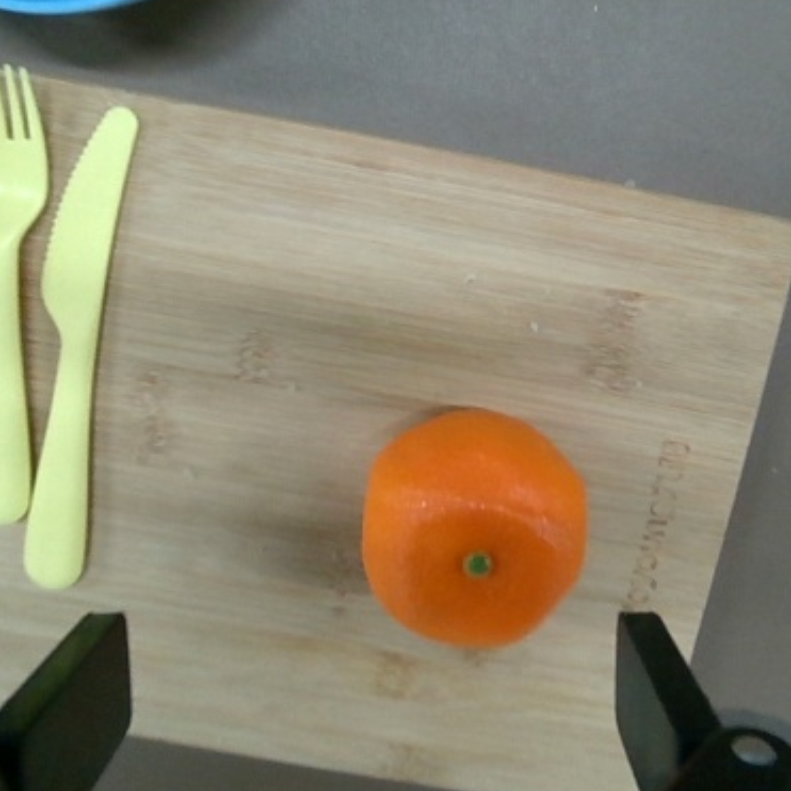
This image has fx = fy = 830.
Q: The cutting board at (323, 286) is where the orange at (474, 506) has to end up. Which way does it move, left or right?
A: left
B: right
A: A
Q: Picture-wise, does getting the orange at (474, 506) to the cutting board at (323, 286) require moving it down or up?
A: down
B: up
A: B
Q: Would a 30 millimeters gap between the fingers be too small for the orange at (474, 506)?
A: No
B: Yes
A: B
